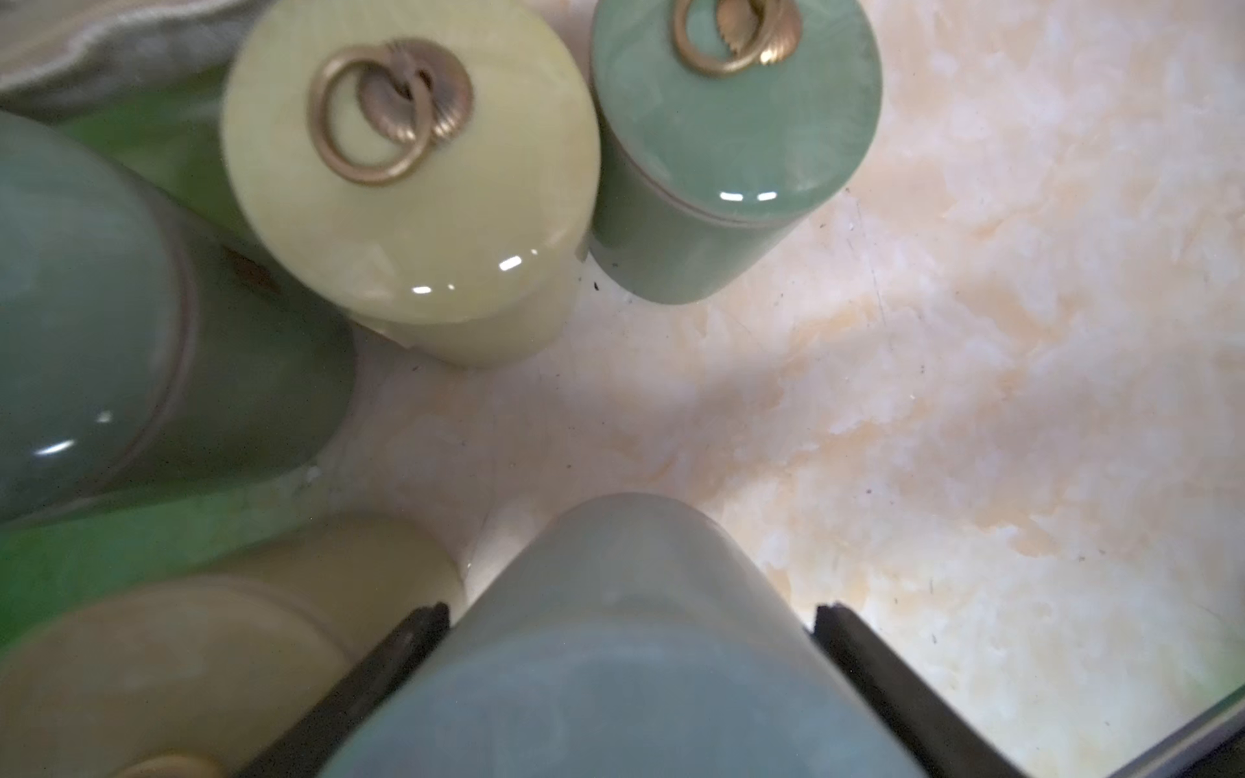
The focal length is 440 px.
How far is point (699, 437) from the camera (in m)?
0.19
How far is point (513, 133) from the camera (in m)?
0.09
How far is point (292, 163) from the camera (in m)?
0.09
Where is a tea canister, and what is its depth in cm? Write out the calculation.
Position in the image: (408, 122)
Edges: (231, 183), (596, 183)
Size in the image = 596 - 231 = 365 px
True size ≈ 7.4 cm
Distance from the camera = focal length * true size / size in the image = 440 * 7.4 / 365 = 8.9 cm
